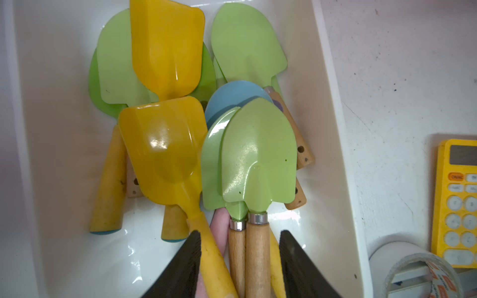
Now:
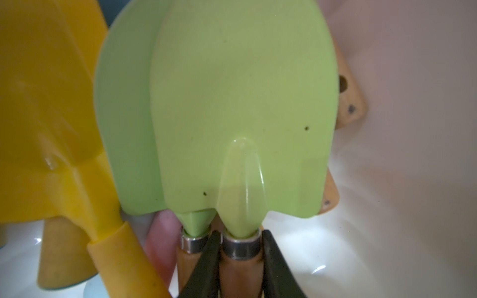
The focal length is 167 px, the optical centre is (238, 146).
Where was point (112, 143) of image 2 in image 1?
[205, 169]
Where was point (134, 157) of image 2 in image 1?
[213, 176]
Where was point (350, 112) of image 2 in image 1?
[305, 160]
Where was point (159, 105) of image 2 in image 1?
[228, 154]
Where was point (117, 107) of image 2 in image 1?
[211, 154]
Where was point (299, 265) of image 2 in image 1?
hidden
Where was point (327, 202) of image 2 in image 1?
[299, 201]
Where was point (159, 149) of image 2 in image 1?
[225, 173]
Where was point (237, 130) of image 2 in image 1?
[259, 166]
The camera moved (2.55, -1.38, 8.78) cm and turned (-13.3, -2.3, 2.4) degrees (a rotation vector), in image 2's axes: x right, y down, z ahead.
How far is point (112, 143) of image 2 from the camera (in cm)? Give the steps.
Match in image 1: (205, 169)
Lens distortion: small
Without the rotation = (205, 169) rotated by (13.3, 2.3, -2.4) degrees = (212, 131)
Disparity in x = 212 - 112 = 100 px
Pixels from centre = 212 - 238 = -26 px
Depth = (focal length * move right - pixels from centre * move ahead) / disparity = (167 * 2.55 - (-26) * 8.78) / 100 = (425.85 - (-228.28)) / 100 = 654.13 / 100 = 6.5 cm
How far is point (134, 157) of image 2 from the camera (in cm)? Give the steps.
Match in image 1: (213, 176)
Lens distortion: small
Without the rotation = (213, 176) rotated by (13.3, 2.3, -2.4) degrees = (221, 138)
Disparity in x = 221 - 134 = 87 px
Pixels from centre = 221 - 238 = -17 px
Depth = (focal length * move right - pixels from centre * move ahead) / disparity = (167 * 2.55 - (-17) * 8.78) / 87 = (425.85 - (-149.26)) / 87 = 575.11 / 87 = 6.6 cm
